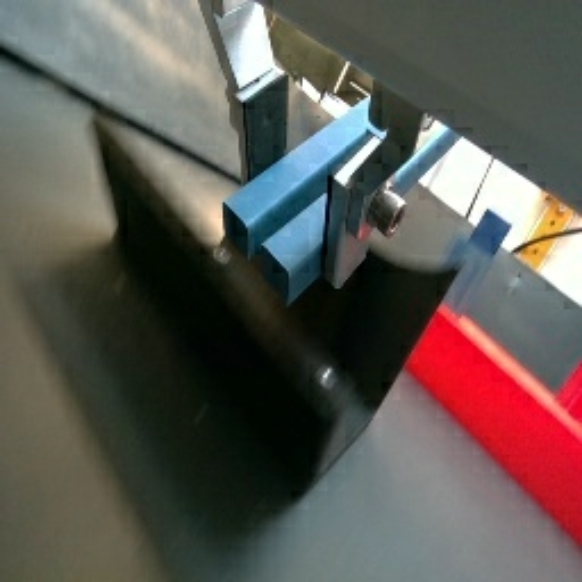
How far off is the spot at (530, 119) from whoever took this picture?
Approx. 56 mm
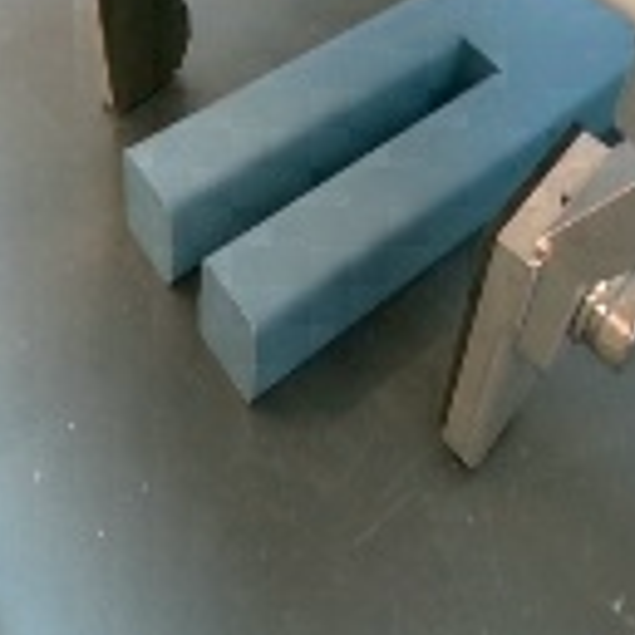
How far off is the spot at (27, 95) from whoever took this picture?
Approx. 165 mm
